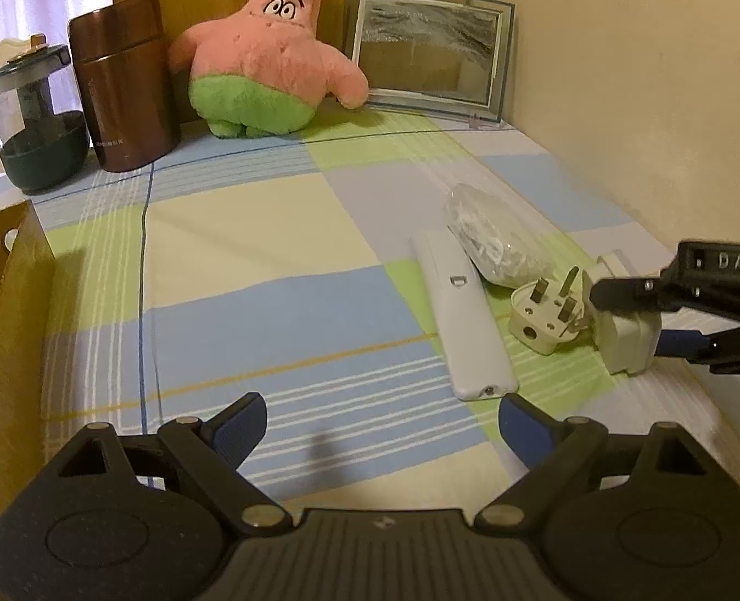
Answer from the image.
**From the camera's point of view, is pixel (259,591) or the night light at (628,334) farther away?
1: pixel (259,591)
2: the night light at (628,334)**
2

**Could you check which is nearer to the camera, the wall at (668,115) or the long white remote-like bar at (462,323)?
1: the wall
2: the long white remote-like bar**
2

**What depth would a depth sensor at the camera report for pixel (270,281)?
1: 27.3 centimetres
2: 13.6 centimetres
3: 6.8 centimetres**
1

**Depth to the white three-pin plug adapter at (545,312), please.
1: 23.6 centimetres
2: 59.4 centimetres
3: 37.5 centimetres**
1

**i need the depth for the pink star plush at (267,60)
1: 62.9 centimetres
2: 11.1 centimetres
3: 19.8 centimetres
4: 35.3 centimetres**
4

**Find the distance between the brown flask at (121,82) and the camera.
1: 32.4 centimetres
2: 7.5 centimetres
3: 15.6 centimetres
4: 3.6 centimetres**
1

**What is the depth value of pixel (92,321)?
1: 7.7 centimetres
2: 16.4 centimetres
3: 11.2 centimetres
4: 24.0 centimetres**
4

